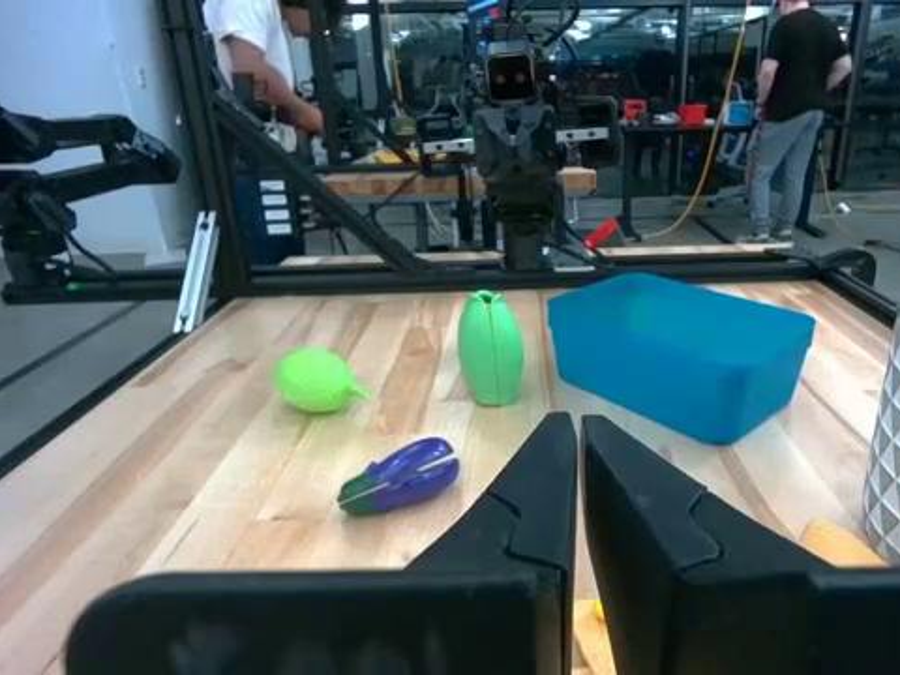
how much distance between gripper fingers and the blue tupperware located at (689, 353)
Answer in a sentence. The distance separating the blue tupperware located at (689, 353) from the fingertips is 12.8 in.
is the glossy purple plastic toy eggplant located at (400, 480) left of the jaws yes
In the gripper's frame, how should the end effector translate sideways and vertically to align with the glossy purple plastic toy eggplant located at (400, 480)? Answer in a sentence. To line the gripper up with the glossy purple plastic toy eggplant located at (400, 480) in its own frame, it should move 3.5 in to the left and 5.9 in down.
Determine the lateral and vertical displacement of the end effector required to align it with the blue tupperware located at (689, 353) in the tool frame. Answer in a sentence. The sideways and vertical offset from the gripper's axis to the blue tupperware located at (689, 353) is 3.8 in to the right and 4.0 in down.
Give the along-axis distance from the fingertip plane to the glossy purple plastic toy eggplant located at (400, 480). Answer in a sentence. The approach-axis offset between the TCP and the glossy purple plastic toy eggplant located at (400, 480) is 8.4 in.
